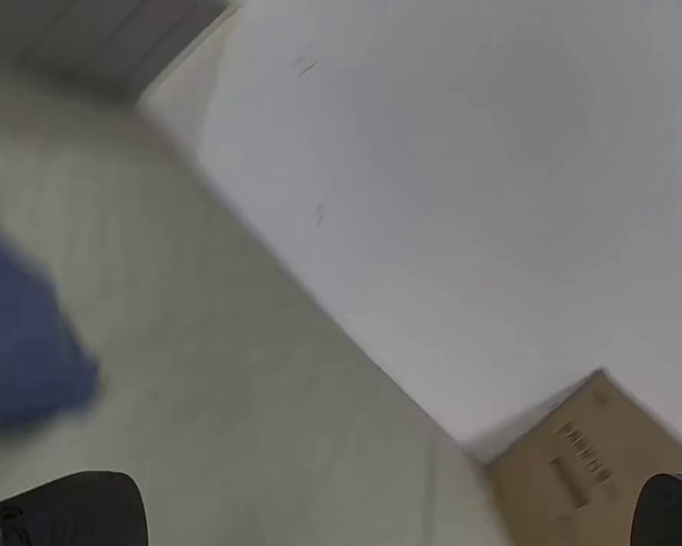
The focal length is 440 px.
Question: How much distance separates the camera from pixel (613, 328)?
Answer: About 111.7 centimeters from the camera.

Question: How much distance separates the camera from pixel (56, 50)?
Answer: About 63.6 centimeters from the camera.

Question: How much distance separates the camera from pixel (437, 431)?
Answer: About 108.5 centimeters from the camera.

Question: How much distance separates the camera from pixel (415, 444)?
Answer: About 90.5 centimeters from the camera.

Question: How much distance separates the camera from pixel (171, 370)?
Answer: About 50.1 centimeters from the camera.

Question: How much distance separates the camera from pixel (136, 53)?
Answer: About 84.7 centimeters from the camera.

